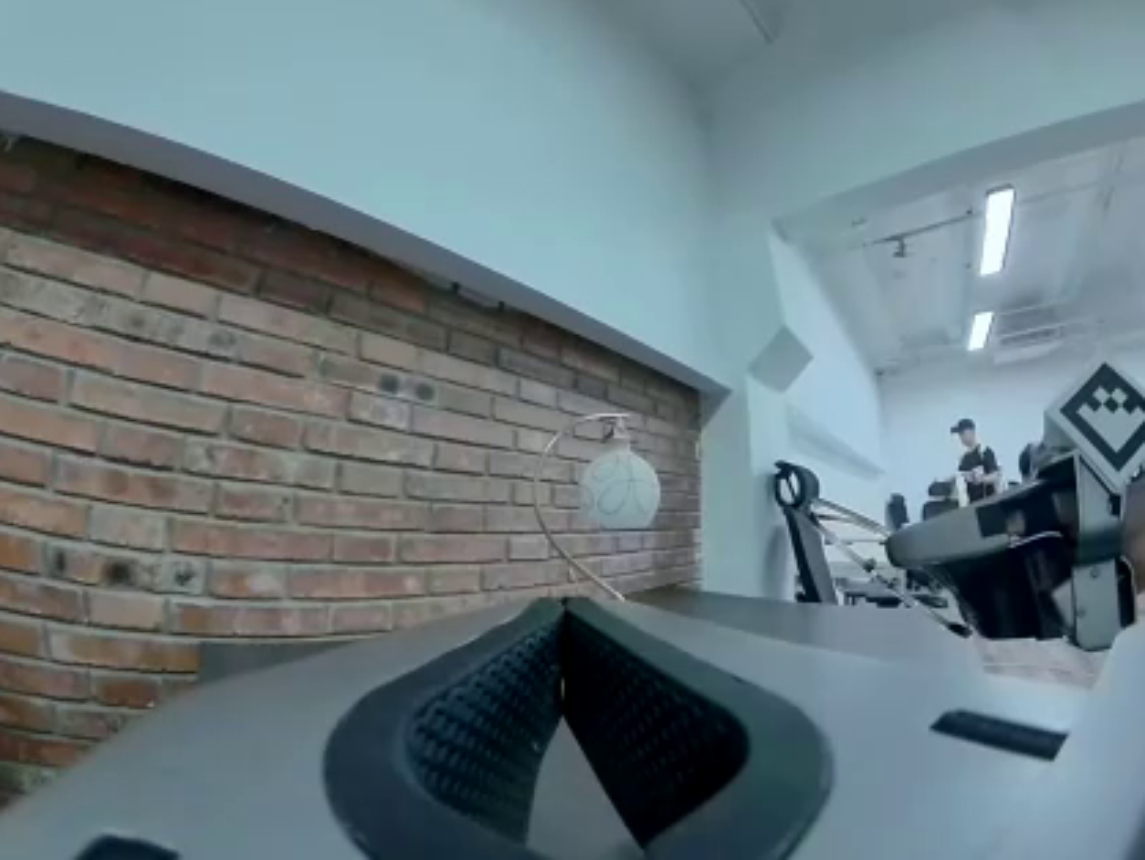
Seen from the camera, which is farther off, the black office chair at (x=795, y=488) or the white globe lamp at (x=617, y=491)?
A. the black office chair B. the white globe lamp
A
